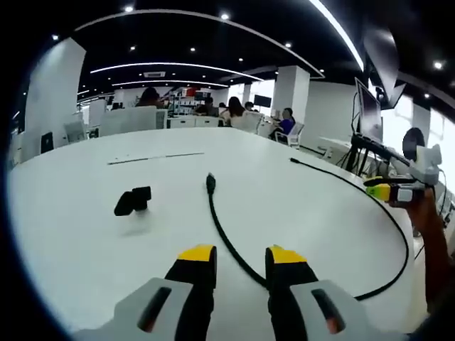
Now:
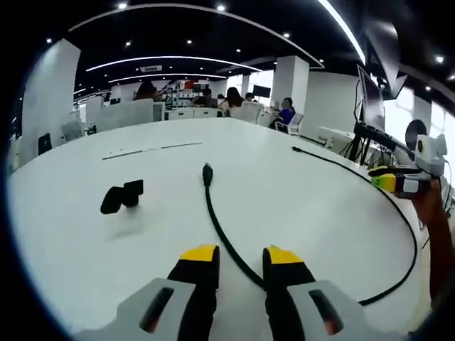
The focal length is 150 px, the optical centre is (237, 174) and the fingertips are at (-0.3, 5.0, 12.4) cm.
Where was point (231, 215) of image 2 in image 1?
[233, 222]
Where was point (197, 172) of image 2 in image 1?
[201, 181]
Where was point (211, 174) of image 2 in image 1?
[214, 183]
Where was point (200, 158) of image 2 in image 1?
[204, 168]
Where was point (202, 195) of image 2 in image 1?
[206, 203]
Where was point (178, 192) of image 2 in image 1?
[184, 199]
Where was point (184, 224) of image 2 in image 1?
[190, 228]
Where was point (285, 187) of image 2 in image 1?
[282, 196]
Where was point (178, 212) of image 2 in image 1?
[184, 217]
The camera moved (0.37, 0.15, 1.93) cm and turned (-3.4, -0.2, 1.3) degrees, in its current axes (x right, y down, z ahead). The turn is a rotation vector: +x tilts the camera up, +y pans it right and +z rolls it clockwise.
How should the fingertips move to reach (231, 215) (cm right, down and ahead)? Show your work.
Match in image 1: (233, 222)
Lens distortion: small
Corrected for the turn = (233, 222) rotated by (3.4, 0.2, -1.3) degrees = (235, 212)
Disparity in x = 235 - 231 = 4 px, too small to triangulate
Depth ≈ 17.0 cm
Right of the camera ≈ -0.7 cm
Down from the camera ≈ 4.8 cm
From the fingertips = (right, down, depth) - fingertips = (-0.7, 4.8, 17.0) - (-0.3, 5.0, 12.4) = (-0.4, -0.2, 4.6) cm
Would the fingertips close on that exact spot? no
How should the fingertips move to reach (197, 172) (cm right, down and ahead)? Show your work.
Match in image 1: (201, 181)
Lens distortion: small
Corrected for the turn = (201, 181) rotated by (3.4, 0.2, -1.3) degrees = (202, 173)
Disparity in x = 202 - 197 = 5 px, too small to triangulate
Depth ≈ 25.6 cm
Right of the camera = (x - centre x) · depth / focal length = (197 - 237) · 25.6 / 150 = -6.8 cm
Down from the camera = (y - centre y) · depth / focal length = (172 - 174) · 25.6 / 150 = -0.3 cm
From the fingertips = (right, down, depth) - fingertips = (-6.8, -0.3, 25.6) - (-0.3, 5.0, 12.4) = (-6.5, -5.3, 13.2) cm
Would the fingertips close on that exact spot? no
